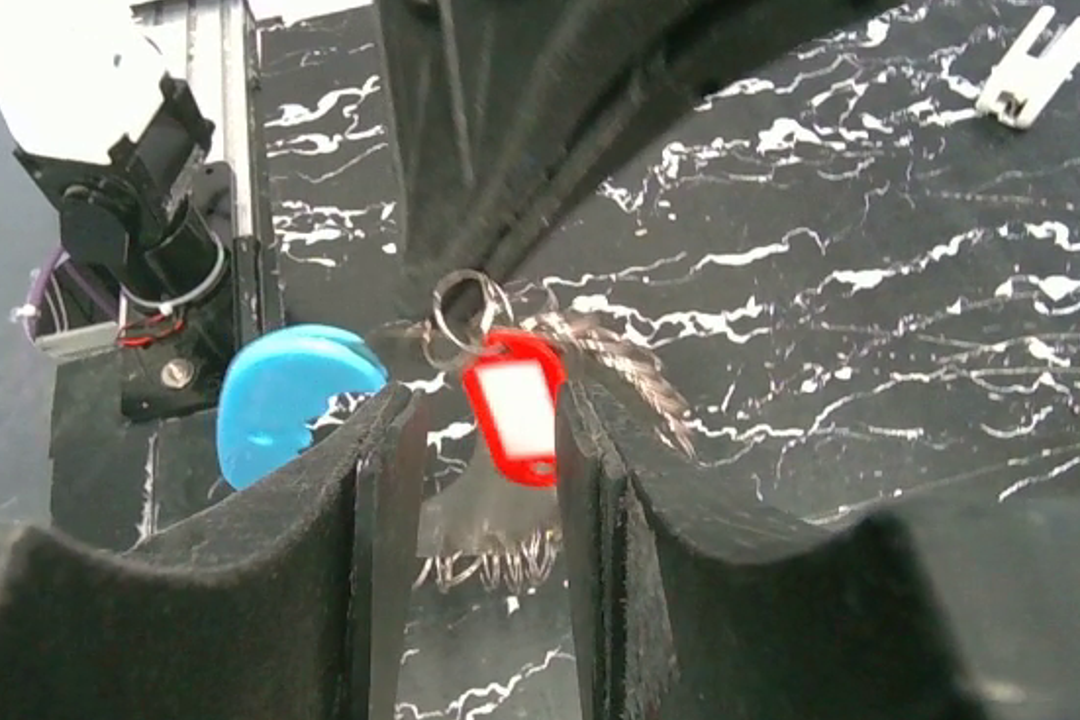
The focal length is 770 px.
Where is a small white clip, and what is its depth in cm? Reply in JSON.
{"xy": [1035, 67], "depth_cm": 50.6}
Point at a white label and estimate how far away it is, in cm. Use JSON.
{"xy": [512, 405], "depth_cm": 17.8}
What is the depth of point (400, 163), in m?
0.18
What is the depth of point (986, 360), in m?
0.42
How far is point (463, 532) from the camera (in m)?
0.39
